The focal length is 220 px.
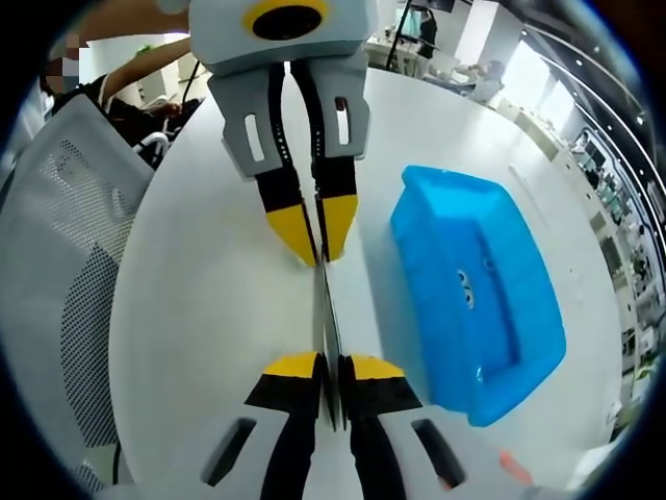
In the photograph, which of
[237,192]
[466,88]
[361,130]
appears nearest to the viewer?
[361,130]

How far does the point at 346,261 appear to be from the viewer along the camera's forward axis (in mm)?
156

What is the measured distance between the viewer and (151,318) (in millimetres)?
110

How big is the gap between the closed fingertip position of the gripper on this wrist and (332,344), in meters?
0.010

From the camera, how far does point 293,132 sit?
22.8cm

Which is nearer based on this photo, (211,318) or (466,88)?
(211,318)

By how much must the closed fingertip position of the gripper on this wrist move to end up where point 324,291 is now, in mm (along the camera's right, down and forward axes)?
(-11, -39, 17)

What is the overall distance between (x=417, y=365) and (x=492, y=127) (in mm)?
662

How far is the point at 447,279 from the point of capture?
0.109 meters

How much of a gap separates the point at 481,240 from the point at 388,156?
0.445ft

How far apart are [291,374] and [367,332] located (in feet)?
0.212

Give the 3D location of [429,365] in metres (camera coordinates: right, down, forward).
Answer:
(0.062, 0.072, 0.123)

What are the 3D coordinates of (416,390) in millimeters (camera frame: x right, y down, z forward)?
(53, 88, 117)

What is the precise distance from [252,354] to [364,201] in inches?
5.82

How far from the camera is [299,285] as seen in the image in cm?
14.2

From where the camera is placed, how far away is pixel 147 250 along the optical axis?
0.436 feet

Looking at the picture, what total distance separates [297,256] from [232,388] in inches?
3.84

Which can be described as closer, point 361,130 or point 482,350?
point 361,130

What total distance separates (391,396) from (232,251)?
13.4cm

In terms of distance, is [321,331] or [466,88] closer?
[321,331]

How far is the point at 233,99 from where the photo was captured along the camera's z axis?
0.261ft

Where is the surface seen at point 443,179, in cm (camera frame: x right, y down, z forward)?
(8.3, -5.8, 14.6)

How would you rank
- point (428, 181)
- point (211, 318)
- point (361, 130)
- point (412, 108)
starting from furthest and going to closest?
point (412, 108)
point (428, 181)
point (211, 318)
point (361, 130)

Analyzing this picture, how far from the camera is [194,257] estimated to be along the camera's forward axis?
0.138 metres

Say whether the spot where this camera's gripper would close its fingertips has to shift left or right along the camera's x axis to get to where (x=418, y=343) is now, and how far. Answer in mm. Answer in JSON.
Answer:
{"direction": "right", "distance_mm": 53}

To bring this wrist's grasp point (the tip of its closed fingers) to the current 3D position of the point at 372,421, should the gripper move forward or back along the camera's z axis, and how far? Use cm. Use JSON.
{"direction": "back", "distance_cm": 7.1}

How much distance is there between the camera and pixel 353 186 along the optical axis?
0.382ft
